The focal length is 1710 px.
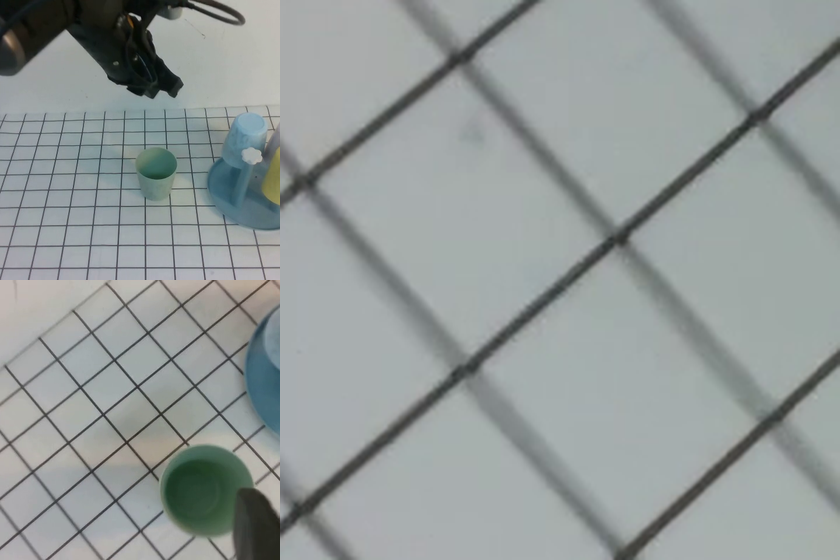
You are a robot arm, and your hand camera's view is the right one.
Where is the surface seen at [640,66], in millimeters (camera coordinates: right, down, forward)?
(17, -45, 365)

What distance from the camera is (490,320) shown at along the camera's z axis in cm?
34.8

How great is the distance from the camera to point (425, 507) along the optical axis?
13.27 inches

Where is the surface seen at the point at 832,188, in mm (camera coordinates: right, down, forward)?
(57, -20, 360)

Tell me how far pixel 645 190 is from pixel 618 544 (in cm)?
7.4

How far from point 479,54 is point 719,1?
0.052 metres

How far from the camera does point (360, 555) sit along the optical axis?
334mm

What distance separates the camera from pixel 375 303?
1.140 feet

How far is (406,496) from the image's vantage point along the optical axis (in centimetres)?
33.7

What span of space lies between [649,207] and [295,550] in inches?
3.89

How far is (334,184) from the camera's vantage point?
0.354m

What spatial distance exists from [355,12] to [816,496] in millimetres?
136

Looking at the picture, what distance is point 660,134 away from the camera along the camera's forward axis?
0.361 metres

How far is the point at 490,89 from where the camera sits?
0.361 metres

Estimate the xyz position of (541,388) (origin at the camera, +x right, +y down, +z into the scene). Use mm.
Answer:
(-4, 22, 345)

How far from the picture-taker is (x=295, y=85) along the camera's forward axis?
358 millimetres
